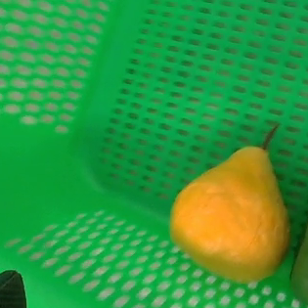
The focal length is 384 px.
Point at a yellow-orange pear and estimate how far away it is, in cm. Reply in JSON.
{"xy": [231, 214], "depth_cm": 16.2}
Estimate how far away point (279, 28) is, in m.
0.211
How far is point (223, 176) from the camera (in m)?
0.170
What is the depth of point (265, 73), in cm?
21.2
